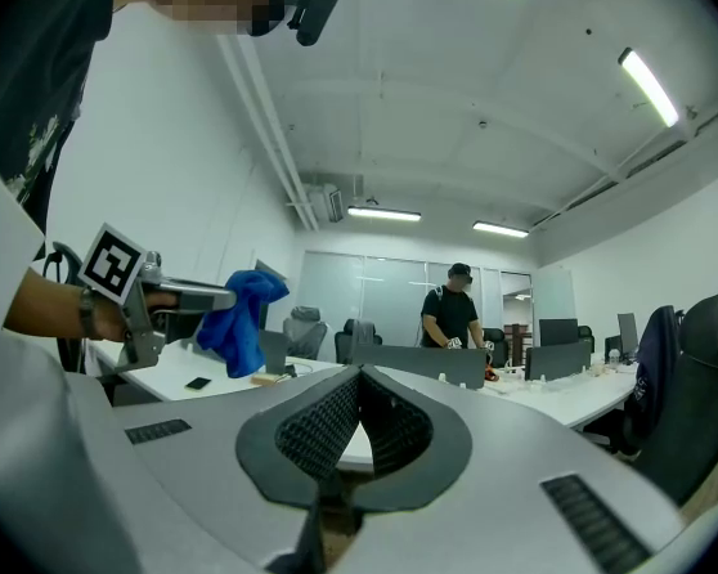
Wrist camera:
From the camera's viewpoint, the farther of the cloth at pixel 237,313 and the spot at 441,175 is the spot at 441,175.
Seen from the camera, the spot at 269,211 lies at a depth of 2.47m.
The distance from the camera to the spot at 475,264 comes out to 3.36m.
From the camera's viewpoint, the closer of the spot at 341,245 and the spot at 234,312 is the spot at 234,312.
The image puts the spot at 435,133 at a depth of 1.96m.
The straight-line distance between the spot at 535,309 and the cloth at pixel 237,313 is 4.79m.
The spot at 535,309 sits 3.15m from the camera.
